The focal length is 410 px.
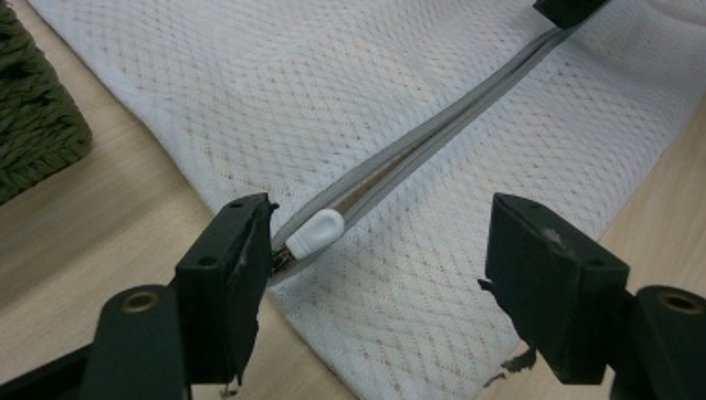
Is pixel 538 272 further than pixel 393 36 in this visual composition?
No

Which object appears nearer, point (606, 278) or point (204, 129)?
point (606, 278)

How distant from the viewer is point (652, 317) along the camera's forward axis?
0.061 m

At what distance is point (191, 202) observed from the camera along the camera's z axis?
0.156m

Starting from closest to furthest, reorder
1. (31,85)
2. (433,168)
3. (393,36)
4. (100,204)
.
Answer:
(31,85), (100,204), (433,168), (393,36)

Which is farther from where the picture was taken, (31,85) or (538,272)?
(31,85)

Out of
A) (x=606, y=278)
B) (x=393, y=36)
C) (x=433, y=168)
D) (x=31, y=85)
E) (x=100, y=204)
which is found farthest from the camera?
(x=393, y=36)

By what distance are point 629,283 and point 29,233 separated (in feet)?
0.747

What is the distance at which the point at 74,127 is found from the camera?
144 millimetres

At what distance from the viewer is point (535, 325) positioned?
81 mm

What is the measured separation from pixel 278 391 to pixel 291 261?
41 mm

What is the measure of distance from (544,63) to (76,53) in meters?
0.240

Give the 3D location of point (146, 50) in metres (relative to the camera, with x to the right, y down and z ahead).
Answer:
(-0.097, -0.070, 0.189)

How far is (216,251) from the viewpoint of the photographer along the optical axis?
2.90 inches

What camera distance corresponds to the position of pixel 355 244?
15.6 cm

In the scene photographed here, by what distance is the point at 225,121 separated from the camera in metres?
0.177

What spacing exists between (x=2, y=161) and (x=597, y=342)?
170 millimetres

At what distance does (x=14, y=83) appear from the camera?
11.8cm

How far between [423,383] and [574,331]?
0.075 m

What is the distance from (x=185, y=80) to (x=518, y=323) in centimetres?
16.7

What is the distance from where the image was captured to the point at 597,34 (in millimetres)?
255

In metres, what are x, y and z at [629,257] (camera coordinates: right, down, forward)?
(0.118, 0.025, 0.175)

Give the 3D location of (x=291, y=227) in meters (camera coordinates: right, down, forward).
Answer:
(-0.022, 0.010, 0.148)
